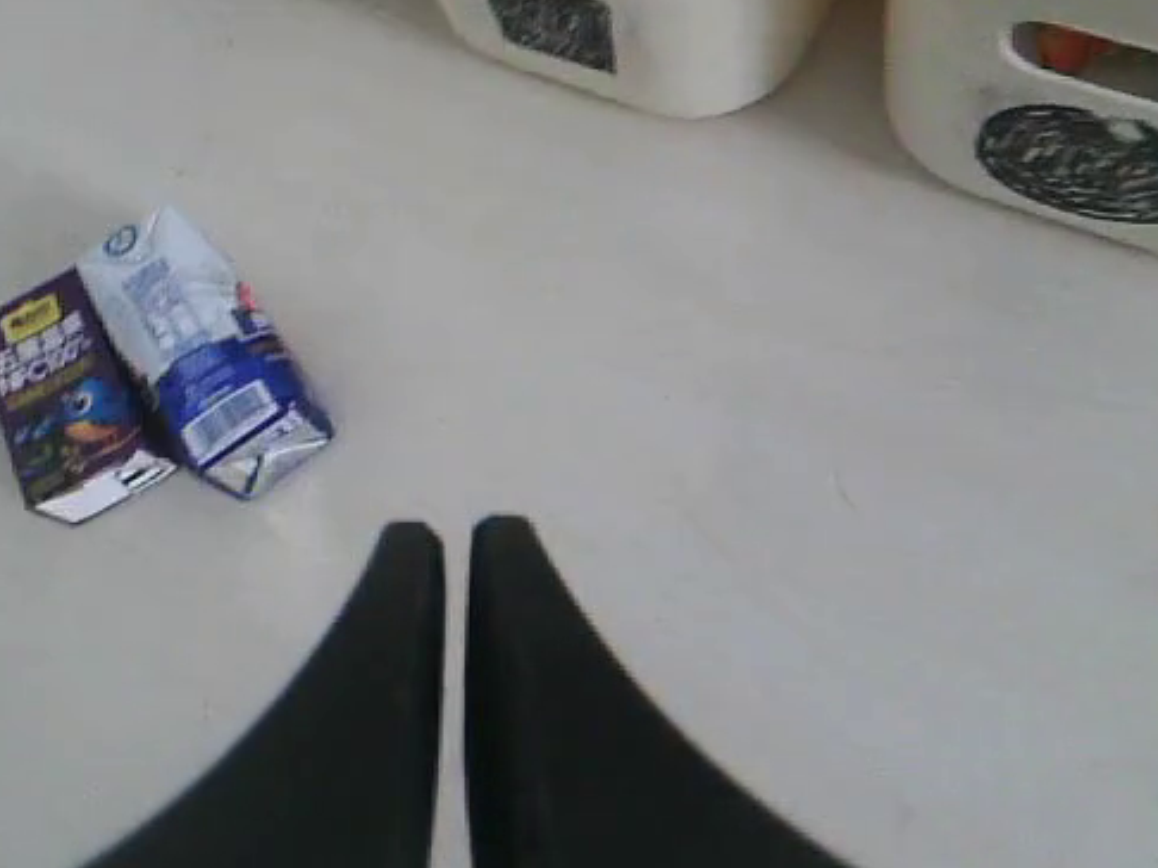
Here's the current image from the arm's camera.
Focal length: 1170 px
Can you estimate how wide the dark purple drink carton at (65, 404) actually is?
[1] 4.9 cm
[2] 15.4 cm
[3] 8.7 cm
1
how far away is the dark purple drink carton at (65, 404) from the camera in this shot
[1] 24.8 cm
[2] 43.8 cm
2
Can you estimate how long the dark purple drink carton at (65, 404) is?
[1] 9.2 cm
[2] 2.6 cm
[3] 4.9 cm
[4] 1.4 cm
1
